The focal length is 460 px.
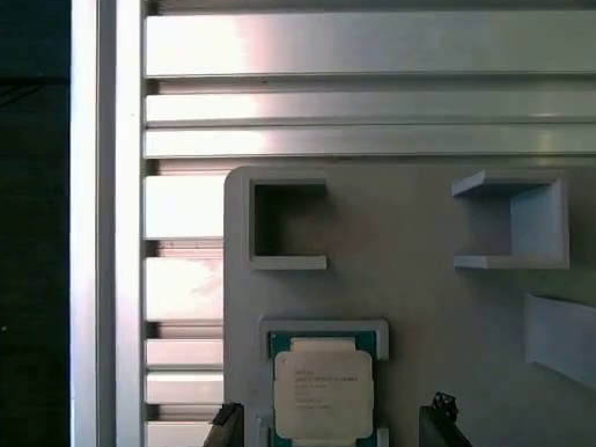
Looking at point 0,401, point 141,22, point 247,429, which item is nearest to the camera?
point 247,429

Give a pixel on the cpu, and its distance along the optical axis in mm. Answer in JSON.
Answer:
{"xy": [323, 387], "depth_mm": 196}

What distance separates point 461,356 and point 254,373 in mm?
97

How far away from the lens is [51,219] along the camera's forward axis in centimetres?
107.8

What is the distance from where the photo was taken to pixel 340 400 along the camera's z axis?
0.641 ft

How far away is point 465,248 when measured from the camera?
0.213 m

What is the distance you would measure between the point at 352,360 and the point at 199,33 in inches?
6.81

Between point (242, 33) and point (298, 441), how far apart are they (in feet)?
0.637

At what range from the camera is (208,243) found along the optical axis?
0.226 metres

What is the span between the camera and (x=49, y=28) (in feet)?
3.635

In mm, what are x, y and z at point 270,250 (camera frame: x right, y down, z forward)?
(-13, 13, 211)

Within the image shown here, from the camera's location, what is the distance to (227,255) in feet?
0.714

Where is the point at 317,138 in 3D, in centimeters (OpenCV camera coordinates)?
(1.0, -4.1, 22.5)

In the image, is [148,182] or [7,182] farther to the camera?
[7,182]

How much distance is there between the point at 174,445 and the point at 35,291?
101.6 centimetres

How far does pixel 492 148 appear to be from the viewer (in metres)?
0.222

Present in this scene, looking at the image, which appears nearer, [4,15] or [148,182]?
[148,182]

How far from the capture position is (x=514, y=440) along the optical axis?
20.8 centimetres
